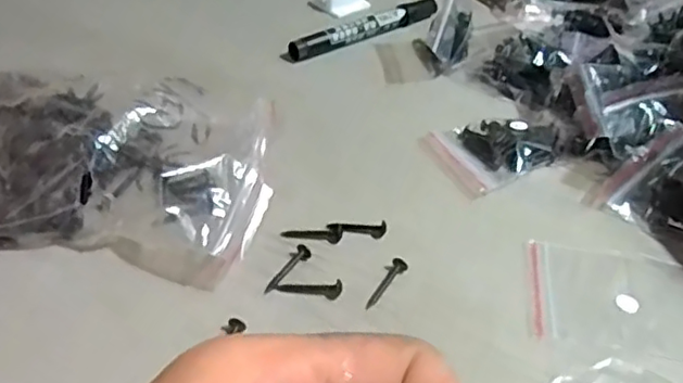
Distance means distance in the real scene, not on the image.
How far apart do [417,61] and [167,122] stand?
219mm

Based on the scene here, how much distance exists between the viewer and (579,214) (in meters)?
0.362

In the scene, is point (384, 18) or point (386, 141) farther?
point (384, 18)

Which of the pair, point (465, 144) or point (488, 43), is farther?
point (488, 43)

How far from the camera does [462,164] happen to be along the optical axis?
0.385m

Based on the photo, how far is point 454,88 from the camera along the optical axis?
17.75 inches

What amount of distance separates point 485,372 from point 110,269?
179 millimetres

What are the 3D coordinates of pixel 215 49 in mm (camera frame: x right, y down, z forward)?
(-86, -97, 448)

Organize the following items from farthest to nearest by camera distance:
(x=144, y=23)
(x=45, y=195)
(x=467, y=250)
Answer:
(x=144, y=23)
(x=467, y=250)
(x=45, y=195)

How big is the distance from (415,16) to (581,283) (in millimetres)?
260

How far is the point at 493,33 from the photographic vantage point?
477 millimetres

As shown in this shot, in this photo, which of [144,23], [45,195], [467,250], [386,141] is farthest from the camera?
[144,23]

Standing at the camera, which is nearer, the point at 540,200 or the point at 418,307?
the point at 418,307

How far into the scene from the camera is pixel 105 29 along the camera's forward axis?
441 mm

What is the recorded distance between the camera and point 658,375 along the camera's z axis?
285mm

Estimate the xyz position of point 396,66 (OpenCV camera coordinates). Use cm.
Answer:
(3.9, -8.8, 46.4)

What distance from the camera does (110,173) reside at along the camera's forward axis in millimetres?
292

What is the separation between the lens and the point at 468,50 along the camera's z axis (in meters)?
0.471

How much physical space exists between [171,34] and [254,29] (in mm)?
64

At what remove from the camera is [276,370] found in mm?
146

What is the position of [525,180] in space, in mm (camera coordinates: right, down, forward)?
(106, -6, 378)

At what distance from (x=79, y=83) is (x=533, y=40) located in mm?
286

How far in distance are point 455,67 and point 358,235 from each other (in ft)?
0.594
